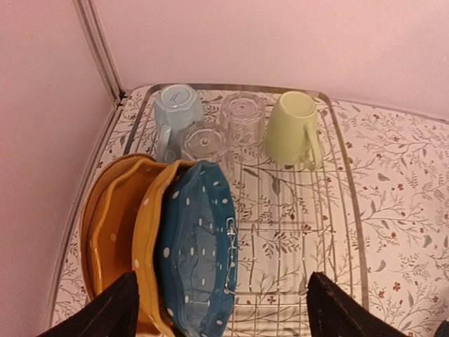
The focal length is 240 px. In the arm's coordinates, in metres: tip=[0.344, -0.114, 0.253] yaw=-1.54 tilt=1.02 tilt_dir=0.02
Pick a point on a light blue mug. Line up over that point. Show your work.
Light blue mug: pixel (178, 108)
Spot straight below the gripper: (221, 298)
Offset right in the image ≈ -0.058 m
Offset up in the image ≈ 0.230 m
Image right, in the arm's axes = (cos(yaw), sin(yaw)) = (cos(-1.54), sin(-1.54)) = (0.031, -1.000)
Image up, in the arm's axes = (-sin(yaw), cos(yaw)) = (1.000, 0.031)
Move = offset right × image right + offset up × image up = -0.058 × (0.031, -1.000) + 0.230 × (1.000, 0.031) = (0.228, 0.065) m
New position = tip + move = (0.344, -0.114) + (0.228, 0.065) = (0.572, -0.049) m
Distance to move = √(0.228² + 0.065²) = 0.237 m
Lined up already (within 0.02 m)? 0.237 ≥ 0.02, so no
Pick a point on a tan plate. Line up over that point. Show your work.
Tan plate: pixel (114, 215)
Spot straight below the gripper: (221, 298)
Offset right in the image ≈ -0.094 m
Offset up in the image ≈ 0.061 m
Image right, in the arm's axes = (cos(yaw), sin(yaw)) = (cos(-1.54), sin(-1.54)) = (0.031, -1.000)
Image up, in the arm's axes = (-sin(yaw), cos(yaw)) = (1.000, 0.031)
Move = offset right × image right + offset up × image up = -0.094 × (0.031, -1.000) + 0.061 × (1.000, 0.031) = (0.058, 0.096) m
New position = tip + move = (0.344, -0.114) + (0.058, 0.096) = (0.402, -0.018) m
Distance to move = √(0.058² + 0.096²) = 0.112 m
Lined up already (within 0.02 m)? 0.112 ≥ 0.02, so no
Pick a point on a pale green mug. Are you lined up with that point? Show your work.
Pale green mug: pixel (290, 142)
Spot straight below the gripper: (221, 298)
Offset right in the image ≈ 0.103 m
Offset up in the image ≈ 0.208 m
Image right, in the arm's axes = (cos(yaw), sin(yaw)) = (cos(-1.54), sin(-1.54)) = (0.031, -1.000)
Image up, in the arm's axes = (-sin(yaw), cos(yaw)) = (1.000, 0.031)
Move = offset right × image right + offset up × image up = 0.103 × (0.031, -1.000) + 0.208 × (1.000, 0.031) = (0.211, -0.097) m
New position = tip + move = (0.344, -0.114) + (0.211, -0.097) = (0.555, -0.211) m
Distance to move = √(0.211² + (-0.097)²) = 0.232 m
Lined up (within 0.02 m)? 0.232 ≥ 0.02, so no
